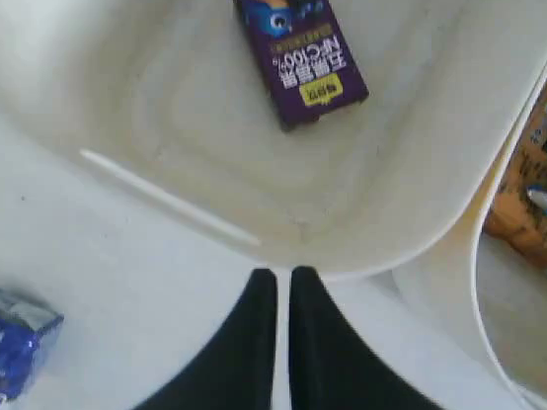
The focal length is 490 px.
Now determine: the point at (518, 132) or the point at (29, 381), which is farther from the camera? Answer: I'd go with the point at (29, 381).
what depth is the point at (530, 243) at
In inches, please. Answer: 10.0 inches from the camera.
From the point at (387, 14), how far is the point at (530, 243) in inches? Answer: 6.3 inches
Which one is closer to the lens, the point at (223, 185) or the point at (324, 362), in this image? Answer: The point at (324, 362) is the nearer one.
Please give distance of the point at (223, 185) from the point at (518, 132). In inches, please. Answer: That's roughly 7.0 inches.
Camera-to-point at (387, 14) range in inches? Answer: Its depth is about 11.8 inches.
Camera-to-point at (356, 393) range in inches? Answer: 2.7 inches or so.
